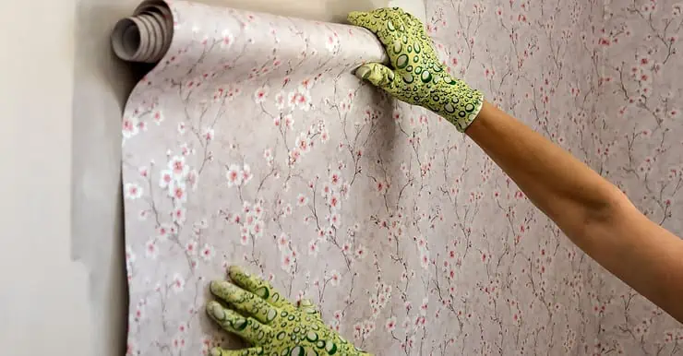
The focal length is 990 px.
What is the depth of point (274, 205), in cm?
112.7
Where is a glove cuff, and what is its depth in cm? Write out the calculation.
Location: (463, 108)
Endpoints: (449, 122), (479, 91)
Size in pixels = sqrt((479 - 449)^2 + (122 - 91)^2) = 43 px
True size: about 5.3 cm
Distance from the camera = focal length * true size / size in pixels = 990 * 5.3 / 43 = 122.0 cm
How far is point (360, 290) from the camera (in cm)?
124.9
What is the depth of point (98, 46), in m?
0.973
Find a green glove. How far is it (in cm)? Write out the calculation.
Location: (415, 67)
Endpoints: (360, 12), (471, 123)
Size in pixels = sqrt((471 - 360)^2 + (123 - 12)^2) = 157 px
True size: about 19.3 cm
Distance from the camera = focal length * true size / size in pixels = 990 * 19.3 / 157 = 121.7 cm
